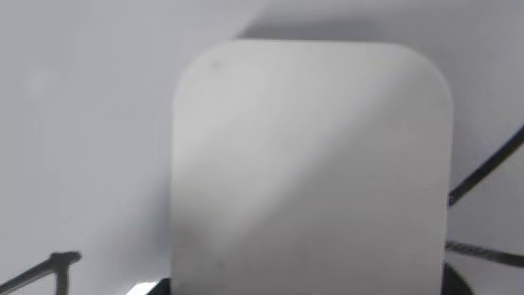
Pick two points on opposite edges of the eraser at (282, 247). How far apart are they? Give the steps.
Actual size ≈ 6.0 cm
Opposite edges: (171, 247), (442, 247)
Size in the image = 442 − 171 = 271 px
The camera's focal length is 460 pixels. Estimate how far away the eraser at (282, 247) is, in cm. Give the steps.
Distance from the camera = focal length × actual size / size in the image = 460 × 6.0 / 271 = 10.2 cm
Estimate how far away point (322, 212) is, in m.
0.101
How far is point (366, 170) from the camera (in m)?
0.100
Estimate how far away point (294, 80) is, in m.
0.099
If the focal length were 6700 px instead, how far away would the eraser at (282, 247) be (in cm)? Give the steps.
Distance from the camera = focal length × actual size / size in the image = 6700 × 6.0 / 271 = 148.3 cm
